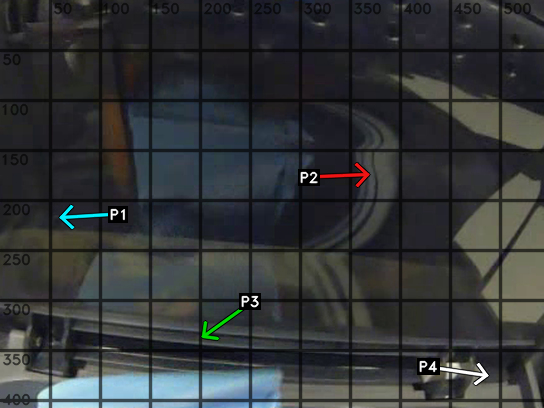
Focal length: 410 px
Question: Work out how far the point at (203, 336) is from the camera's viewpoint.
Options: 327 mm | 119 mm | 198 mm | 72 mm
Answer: 198 mm

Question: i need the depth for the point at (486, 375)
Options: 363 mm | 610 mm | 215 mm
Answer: 215 mm

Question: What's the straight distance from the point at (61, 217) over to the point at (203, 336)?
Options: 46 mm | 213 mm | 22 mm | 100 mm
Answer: 100 mm

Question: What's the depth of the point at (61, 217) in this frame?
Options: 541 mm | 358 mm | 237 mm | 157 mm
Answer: 157 mm

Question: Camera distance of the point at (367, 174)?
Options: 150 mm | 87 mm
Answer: 150 mm

